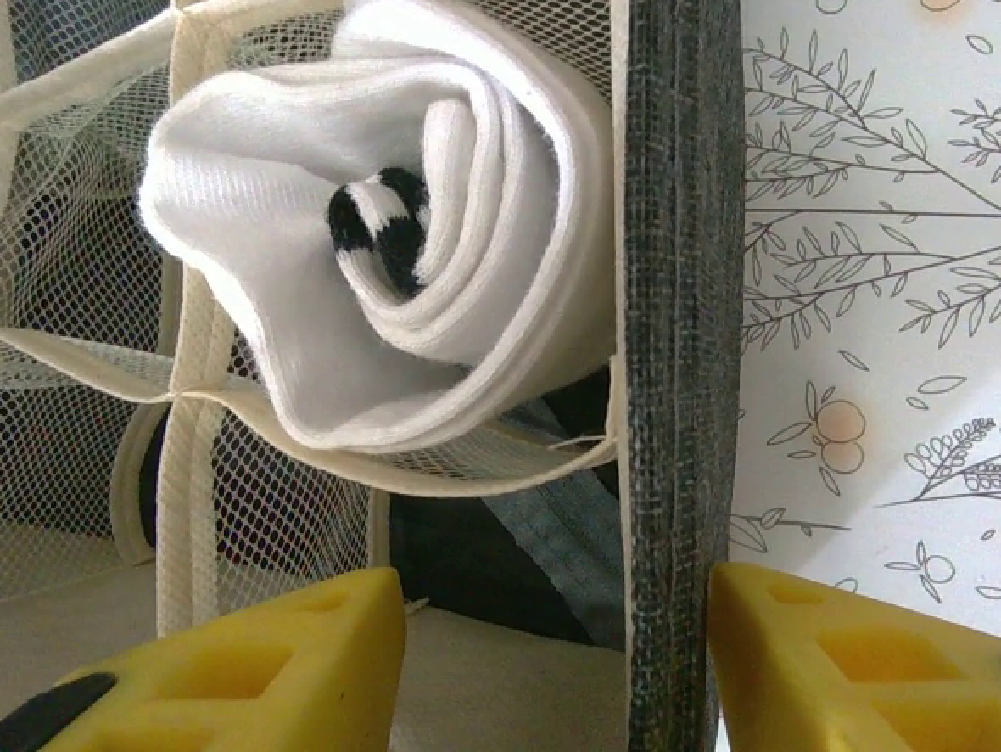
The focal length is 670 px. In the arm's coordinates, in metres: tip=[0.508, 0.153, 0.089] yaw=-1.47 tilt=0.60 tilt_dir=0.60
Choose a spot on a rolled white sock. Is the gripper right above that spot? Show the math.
Rolled white sock: at (392, 192)
Where the gripper would land: (644, 513)
Offset right in the image ≈ -0.018 m
Offset up in the image ≈ 0.057 m
Image right, in the arm's axes = (cos(yaw), sin(yaw)) = (cos(-1.47), sin(-1.47)) = (0.101, -0.995)
Image up, in the arm's axes = (-sin(yaw), cos(yaw)) = (0.995, 0.101)
Move = offset right · image right + offset up · image up = -0.018 · (0.101, -0.995) + 0.057 · (0.995, 0.101) = (0.055, 0.024) m
Target = tip + move = (0.508, 0.153) + (0.055, 0.024) = (0.563, 0.177) m
Length of the move = √(0.055² + 0.024²) = 0.060 m
Lined up (within 0.02 m)? 0.060 ≥ 0.02, so no
